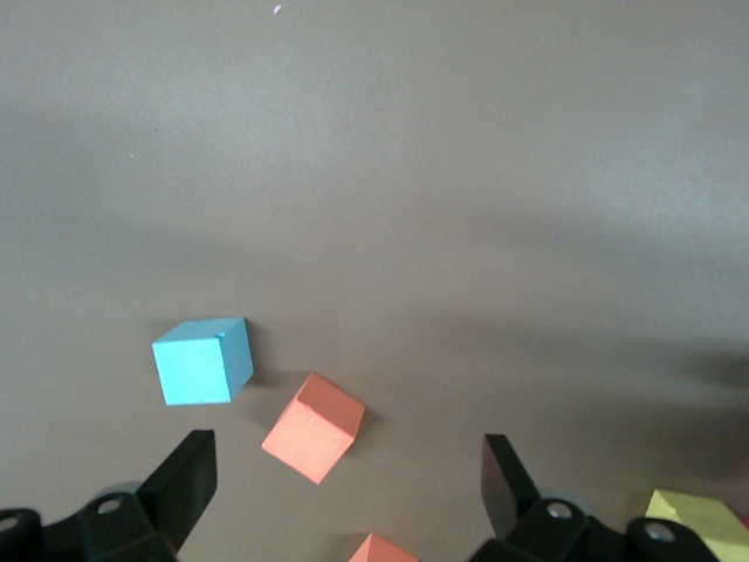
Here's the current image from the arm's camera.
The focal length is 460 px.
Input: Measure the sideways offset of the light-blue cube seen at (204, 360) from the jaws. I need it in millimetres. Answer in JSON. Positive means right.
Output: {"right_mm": -139}
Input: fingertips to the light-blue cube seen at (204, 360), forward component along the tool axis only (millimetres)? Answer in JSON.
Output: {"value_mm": 221}
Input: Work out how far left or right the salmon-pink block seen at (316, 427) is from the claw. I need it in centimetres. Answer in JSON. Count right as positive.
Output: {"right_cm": -4.3}
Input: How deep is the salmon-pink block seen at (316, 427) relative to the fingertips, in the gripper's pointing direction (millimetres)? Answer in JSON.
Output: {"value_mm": 220}
